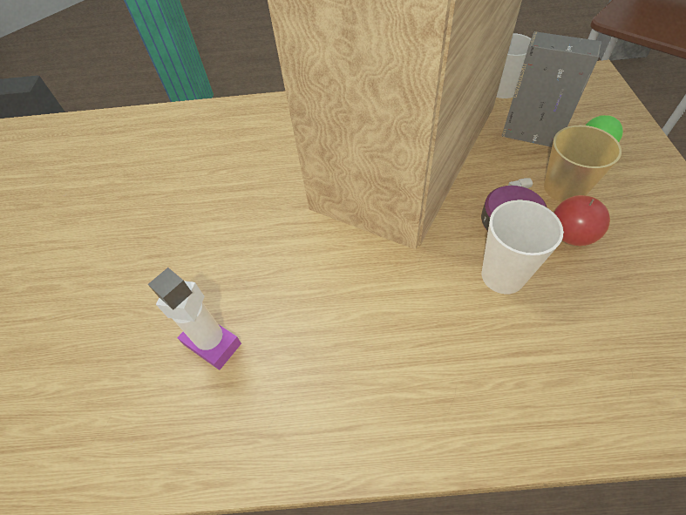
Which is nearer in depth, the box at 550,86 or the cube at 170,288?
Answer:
The cube.
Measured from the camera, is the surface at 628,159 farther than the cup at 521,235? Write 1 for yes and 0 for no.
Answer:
1
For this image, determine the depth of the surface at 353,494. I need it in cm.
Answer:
Approx. 44.1 cm.
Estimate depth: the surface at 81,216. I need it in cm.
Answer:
Approx. 68.8 cm.
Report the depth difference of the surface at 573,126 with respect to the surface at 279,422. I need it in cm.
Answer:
Approx. 12.4 cm.
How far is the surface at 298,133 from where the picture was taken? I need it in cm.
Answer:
Approx. 54.0 cm.
